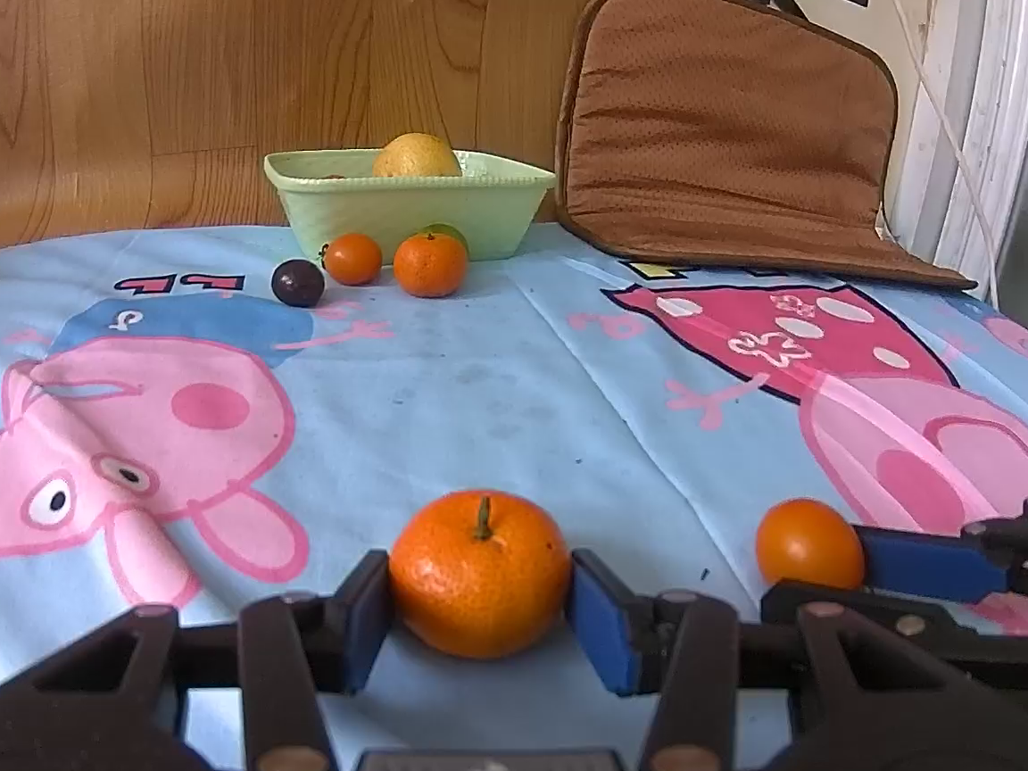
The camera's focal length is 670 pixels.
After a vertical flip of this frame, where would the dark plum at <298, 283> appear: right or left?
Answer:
Left
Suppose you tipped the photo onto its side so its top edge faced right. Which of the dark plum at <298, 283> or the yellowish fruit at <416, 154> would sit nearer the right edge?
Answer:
The yellowish fruit
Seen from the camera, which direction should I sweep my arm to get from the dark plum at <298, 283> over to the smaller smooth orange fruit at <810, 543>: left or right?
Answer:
Right
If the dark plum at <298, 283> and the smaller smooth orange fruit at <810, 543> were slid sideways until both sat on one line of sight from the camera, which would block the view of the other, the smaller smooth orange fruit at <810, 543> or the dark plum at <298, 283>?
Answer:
The smaller smooth orange fruit
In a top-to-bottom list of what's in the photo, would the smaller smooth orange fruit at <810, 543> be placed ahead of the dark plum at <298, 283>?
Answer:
No
